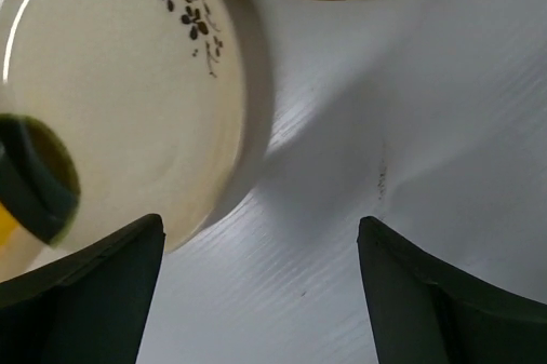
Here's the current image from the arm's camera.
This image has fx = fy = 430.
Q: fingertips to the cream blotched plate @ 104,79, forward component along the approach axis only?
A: 0.075 metres
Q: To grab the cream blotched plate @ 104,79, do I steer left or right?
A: Left
